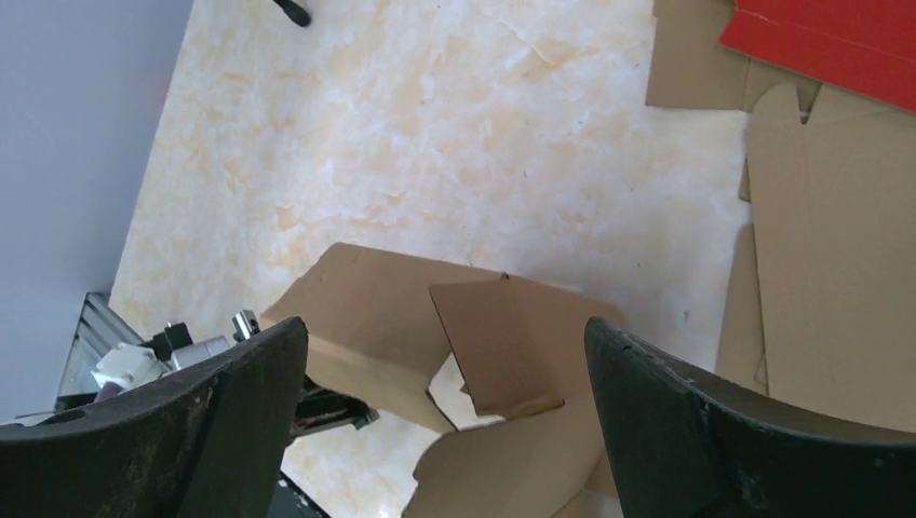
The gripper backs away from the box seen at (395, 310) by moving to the right.
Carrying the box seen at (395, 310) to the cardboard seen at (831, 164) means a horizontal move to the right in the frame.
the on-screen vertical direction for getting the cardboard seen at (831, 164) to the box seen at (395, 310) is down
